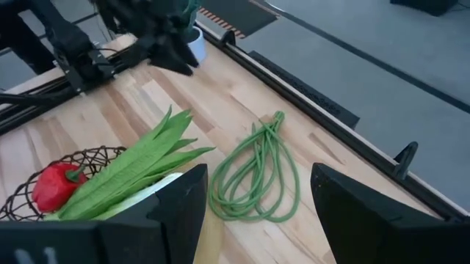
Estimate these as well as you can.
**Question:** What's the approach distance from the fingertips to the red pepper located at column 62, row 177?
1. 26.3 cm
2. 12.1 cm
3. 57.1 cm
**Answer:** 1.

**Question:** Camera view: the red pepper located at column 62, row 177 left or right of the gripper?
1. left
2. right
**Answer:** 1.

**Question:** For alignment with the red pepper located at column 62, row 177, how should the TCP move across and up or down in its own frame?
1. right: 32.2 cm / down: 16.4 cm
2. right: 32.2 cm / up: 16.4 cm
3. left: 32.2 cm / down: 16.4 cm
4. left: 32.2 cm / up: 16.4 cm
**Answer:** 3.

